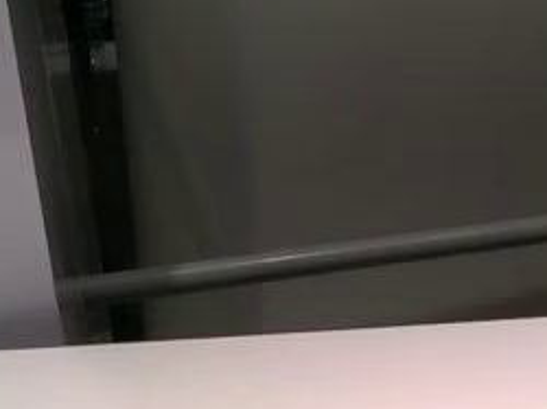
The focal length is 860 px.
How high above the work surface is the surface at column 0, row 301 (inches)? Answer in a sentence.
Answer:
It's 0.6 inches up.
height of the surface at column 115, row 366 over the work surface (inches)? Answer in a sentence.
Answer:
Its height is 0.0 inches.
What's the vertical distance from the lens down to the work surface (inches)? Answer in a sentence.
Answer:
The camera is at 8.4 inches.
